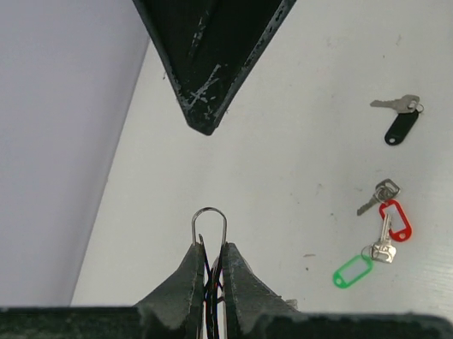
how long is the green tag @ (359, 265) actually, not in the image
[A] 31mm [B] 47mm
[B]
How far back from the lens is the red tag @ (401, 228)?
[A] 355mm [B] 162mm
[A]
